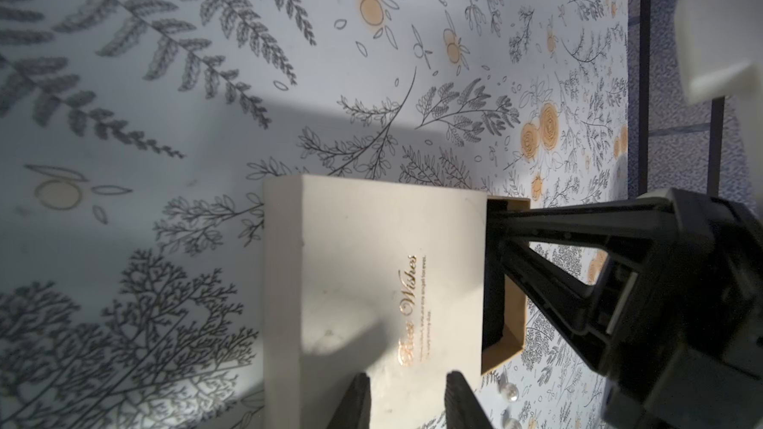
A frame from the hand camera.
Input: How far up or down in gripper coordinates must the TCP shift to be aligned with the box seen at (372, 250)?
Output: up: 0.037 metres
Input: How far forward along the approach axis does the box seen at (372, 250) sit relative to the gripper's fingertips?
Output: 0.019 metres
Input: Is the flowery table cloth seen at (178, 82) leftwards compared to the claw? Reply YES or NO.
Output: YES
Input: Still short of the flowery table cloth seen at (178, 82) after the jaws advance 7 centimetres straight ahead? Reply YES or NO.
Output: NO
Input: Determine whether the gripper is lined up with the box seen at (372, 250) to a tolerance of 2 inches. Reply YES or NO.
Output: YES
